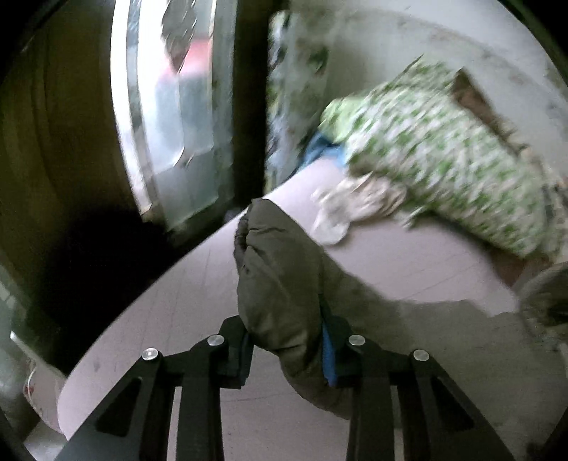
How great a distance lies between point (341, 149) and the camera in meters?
0.56

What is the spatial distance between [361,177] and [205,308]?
36.1 centimetres

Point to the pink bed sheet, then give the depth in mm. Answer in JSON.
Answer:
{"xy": [408, 262], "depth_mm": 313}

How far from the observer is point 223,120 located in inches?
22.79

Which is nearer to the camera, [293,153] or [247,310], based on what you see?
[247,310]

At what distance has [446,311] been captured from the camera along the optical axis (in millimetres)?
218

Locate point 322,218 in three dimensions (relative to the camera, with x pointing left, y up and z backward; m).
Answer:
(-0.064, 0.040, -0.352)

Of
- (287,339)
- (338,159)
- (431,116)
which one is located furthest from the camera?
(338,159)

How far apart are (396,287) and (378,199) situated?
17.2 cm

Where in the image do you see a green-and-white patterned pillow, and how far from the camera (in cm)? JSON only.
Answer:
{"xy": [444, 170], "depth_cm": 29.8}

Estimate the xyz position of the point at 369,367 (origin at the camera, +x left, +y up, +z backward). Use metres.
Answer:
(-0.029, -0.041, -0.060)

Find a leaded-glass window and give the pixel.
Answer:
(170, 124)

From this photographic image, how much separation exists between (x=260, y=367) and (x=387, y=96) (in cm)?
52.6

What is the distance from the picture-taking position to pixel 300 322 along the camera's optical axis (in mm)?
89

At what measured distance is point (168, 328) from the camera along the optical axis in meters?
0.22

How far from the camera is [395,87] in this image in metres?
0.36

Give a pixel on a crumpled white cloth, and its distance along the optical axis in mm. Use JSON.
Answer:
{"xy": [359, 202], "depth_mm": 379}

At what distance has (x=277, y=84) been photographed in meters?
0.52

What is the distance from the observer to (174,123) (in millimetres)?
460

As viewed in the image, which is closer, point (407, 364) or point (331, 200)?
point (407, 364)

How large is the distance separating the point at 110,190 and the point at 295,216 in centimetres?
43.5
